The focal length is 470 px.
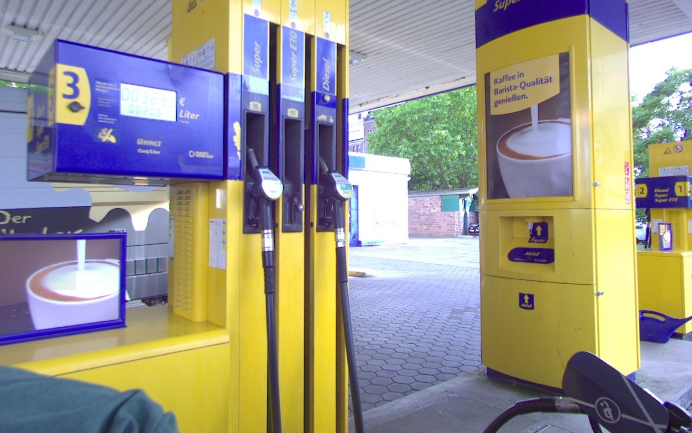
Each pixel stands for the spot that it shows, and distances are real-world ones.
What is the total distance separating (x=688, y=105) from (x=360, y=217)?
18.0 meters

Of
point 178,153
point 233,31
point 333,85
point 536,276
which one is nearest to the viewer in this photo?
point 178,153

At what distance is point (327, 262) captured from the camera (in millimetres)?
10882

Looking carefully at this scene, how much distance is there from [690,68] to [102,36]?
29.2 m

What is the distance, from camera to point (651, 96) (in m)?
23.9

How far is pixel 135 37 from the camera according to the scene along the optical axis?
1087 millimetres

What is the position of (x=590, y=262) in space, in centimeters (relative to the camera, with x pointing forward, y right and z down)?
(1677, 836, 152)

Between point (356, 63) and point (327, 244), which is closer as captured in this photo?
point (356, 63)

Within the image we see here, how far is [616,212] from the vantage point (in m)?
3.59

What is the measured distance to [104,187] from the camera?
4779mm

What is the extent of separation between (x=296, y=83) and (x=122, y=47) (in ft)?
1.77

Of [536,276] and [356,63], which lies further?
[536,276]

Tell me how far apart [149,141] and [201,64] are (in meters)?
0.28

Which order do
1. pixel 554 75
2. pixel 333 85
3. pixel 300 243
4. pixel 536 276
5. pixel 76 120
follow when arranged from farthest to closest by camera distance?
pixel 536 276 → pixel 300 243 → pixel 554 75 → pixel 333 85 → pixel 76 120

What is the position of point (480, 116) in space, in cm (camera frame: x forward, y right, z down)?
(391, 110, -79)

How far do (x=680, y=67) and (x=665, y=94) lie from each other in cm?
177

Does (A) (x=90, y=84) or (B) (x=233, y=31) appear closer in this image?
(A) (x=90, y=84)

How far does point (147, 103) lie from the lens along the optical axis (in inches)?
48.0

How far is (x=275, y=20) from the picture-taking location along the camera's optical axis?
142cm

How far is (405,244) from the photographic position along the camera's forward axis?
25103 millimetres

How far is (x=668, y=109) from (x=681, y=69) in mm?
1900

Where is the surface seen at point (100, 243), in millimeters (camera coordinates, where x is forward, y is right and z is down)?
(4792, -2575, 270)

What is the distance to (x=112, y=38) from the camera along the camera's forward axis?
1202mm
